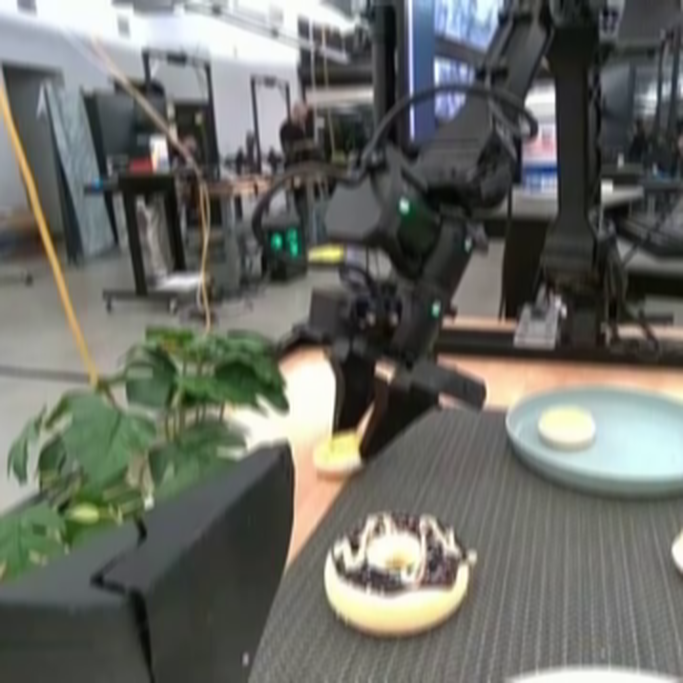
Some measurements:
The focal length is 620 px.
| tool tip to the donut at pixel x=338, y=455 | 414 mm |
